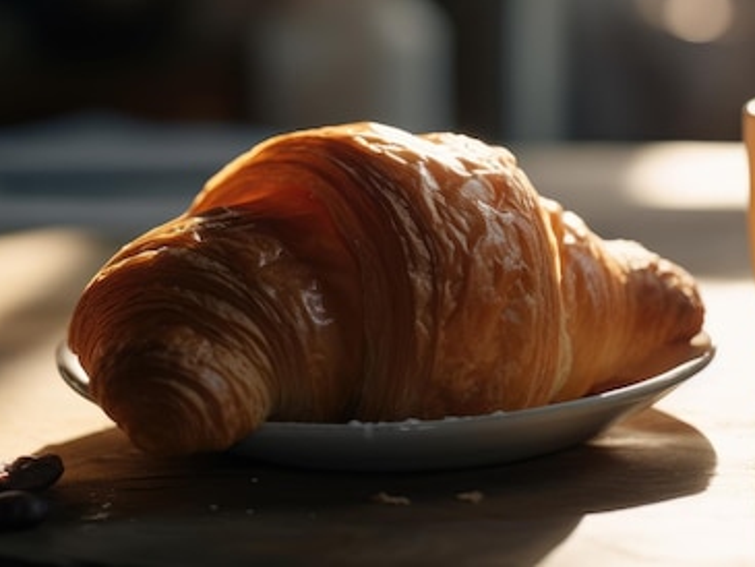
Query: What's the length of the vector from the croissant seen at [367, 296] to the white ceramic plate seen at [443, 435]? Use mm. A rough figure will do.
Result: Straight line: 43 mm.
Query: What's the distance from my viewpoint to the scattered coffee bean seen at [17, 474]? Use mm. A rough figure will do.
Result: Its depth is about 728 mm.
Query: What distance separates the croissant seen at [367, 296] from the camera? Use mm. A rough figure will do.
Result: I'd estimate 741 mm.
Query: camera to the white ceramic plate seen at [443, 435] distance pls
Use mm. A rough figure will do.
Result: About 724 mm.
